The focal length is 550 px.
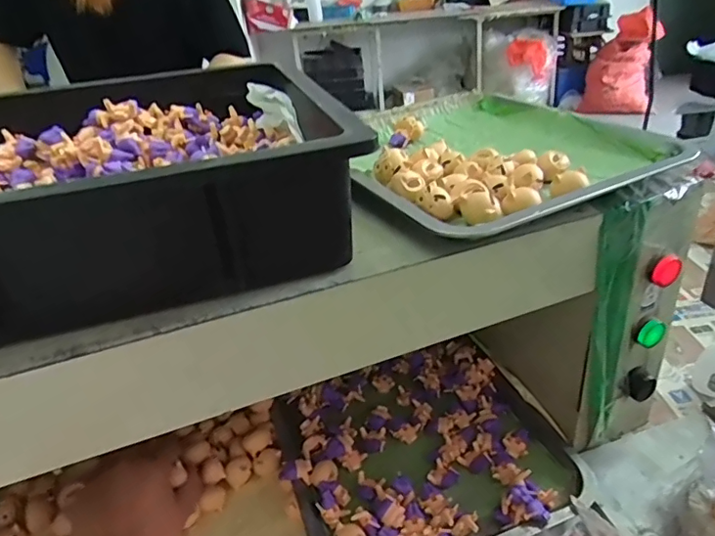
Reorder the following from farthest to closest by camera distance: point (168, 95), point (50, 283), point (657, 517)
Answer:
point (168, 95) > point (657, 517) > point (50, 283)

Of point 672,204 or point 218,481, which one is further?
point 218,481

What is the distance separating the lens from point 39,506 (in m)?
0.537

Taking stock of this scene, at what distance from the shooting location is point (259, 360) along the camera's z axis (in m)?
0.448

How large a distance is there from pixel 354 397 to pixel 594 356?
10.69 inches

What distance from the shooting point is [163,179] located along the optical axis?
0.295 metres

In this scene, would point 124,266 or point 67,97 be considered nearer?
point 124,266

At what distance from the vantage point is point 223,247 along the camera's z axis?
322 mm

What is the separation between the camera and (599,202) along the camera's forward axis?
0.417 m

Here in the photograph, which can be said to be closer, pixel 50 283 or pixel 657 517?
pixel 50 283

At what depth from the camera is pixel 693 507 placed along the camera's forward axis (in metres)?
0.434

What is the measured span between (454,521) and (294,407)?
215 millimetres

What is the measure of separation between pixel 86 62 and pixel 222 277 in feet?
3.041

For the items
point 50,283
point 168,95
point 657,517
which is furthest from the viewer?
point 168,95

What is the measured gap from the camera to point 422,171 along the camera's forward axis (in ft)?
1.504

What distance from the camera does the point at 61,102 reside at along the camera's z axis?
0.518 metres

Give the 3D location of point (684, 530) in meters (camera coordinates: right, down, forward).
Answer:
(0.274, 0.220, 0.445)

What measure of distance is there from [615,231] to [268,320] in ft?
0.945

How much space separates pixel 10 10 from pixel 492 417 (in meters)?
1.111

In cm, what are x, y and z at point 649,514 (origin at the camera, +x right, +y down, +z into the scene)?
(26.2, 22.2, 47.7)

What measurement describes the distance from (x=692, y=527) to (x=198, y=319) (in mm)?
422

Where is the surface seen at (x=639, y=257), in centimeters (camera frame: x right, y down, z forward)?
(23.6, -0.9, 44.6)

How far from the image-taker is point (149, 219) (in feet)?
1.022
